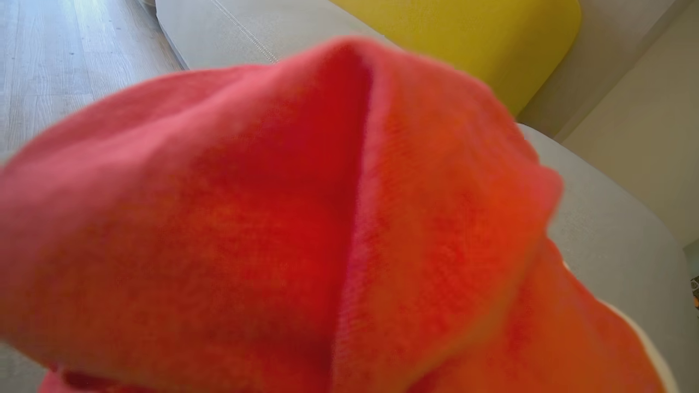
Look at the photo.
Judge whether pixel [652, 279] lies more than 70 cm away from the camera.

No.

